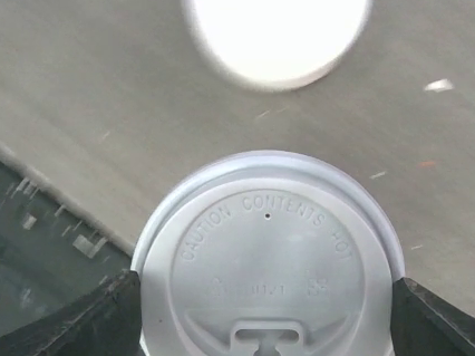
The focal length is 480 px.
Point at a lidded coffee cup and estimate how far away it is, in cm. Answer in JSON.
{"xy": [267, 280], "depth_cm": 14.2}
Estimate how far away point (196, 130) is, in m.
0.296
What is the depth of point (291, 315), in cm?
14.3
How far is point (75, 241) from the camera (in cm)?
30.4
